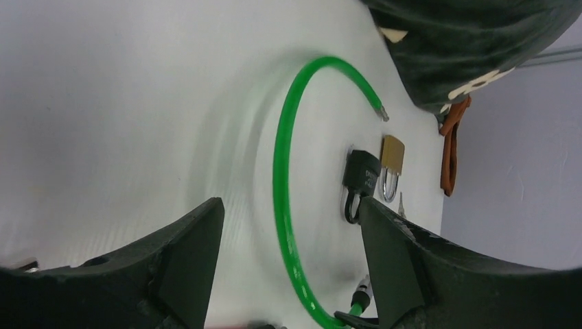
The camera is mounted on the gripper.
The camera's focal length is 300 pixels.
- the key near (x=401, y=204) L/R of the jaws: Right
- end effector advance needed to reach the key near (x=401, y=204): 20.0cm
